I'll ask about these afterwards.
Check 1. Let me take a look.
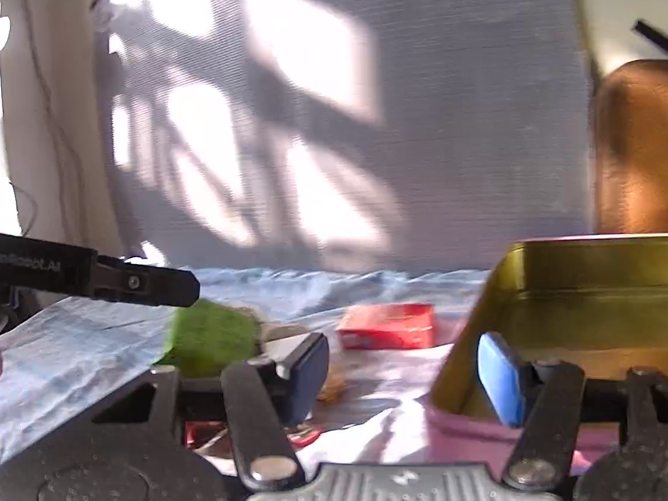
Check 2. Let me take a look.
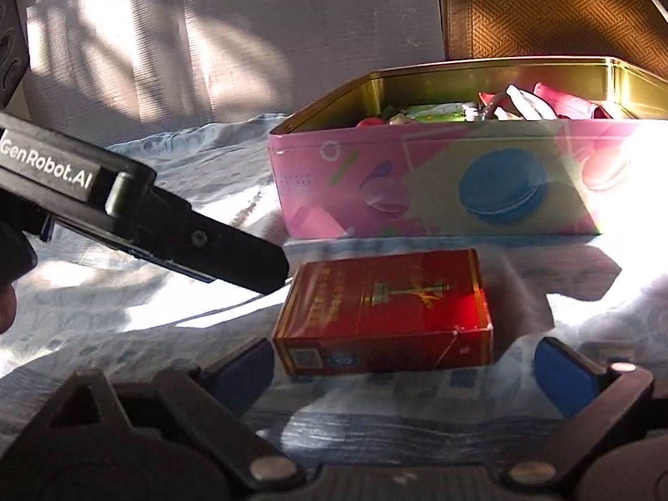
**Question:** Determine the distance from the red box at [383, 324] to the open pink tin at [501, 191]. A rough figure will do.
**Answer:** around 114 millimeters

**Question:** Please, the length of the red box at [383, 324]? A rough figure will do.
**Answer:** around 88 millimeters

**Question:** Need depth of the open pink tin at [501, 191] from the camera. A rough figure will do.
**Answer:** around 245 millimeters

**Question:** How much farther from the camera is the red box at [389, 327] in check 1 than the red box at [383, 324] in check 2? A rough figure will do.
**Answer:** 226 millimeters

